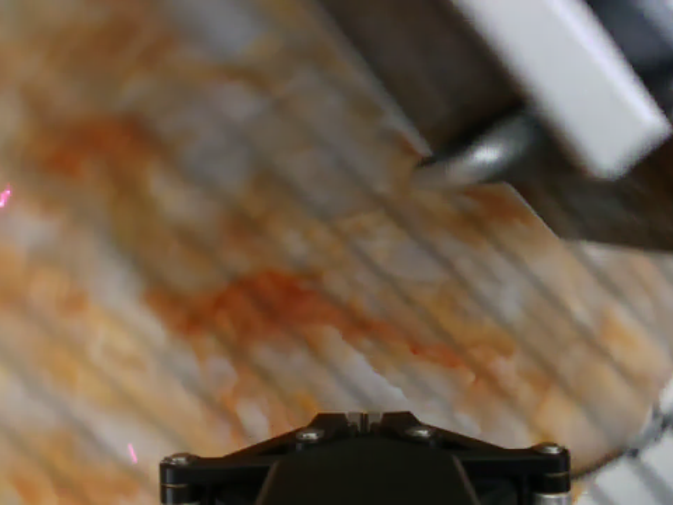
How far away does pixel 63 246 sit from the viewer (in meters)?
0.478

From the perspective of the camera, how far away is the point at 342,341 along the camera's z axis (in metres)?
0.494

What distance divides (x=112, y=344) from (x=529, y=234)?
1.085 feet

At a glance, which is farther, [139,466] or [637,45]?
[139,466]

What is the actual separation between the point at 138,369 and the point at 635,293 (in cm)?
39.6

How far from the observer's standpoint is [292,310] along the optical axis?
49.0 centimetres

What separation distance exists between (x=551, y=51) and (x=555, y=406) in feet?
1.195

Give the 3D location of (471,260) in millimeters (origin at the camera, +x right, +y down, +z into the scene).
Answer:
(107, 6, 494)

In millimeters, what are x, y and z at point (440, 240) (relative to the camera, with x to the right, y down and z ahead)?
(82, -9, 491)

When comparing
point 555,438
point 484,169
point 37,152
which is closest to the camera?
point 484,169

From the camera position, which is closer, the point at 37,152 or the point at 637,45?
the point at 637,45

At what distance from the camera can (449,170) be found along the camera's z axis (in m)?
0.286

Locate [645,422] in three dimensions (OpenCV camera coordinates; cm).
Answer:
(25.6, 14.1, 51.2)

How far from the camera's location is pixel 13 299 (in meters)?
0.479

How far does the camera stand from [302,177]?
1.583ft

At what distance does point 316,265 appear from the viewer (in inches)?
19.21

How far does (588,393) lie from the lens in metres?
0.507

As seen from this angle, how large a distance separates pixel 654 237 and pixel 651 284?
207mm

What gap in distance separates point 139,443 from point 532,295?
0.326 metres

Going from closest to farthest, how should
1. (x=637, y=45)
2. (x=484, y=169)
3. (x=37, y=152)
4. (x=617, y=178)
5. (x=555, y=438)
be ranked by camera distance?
(x=637, y=45), (x=484, y=169), (x=617, y=178), (x=37, y=152), (x=555, y=438)

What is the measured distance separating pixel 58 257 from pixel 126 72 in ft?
0.473

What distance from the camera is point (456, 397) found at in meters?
0.501
